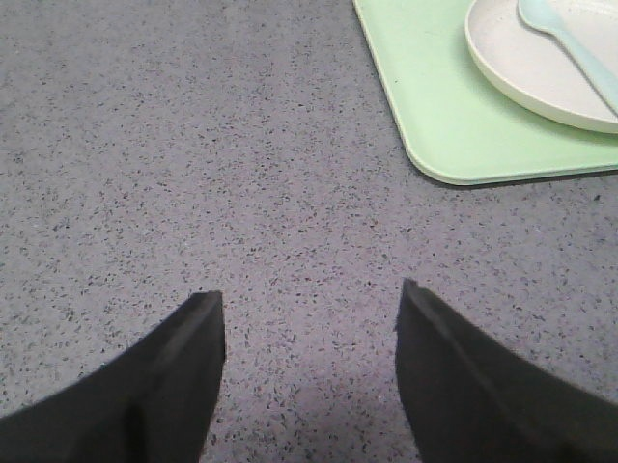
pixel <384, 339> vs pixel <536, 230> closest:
pixel <384, 339>
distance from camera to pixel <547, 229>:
0.297 m
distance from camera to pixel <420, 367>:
0.102 m
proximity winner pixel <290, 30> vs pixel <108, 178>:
pixel <108, 178>
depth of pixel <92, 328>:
0.253 m
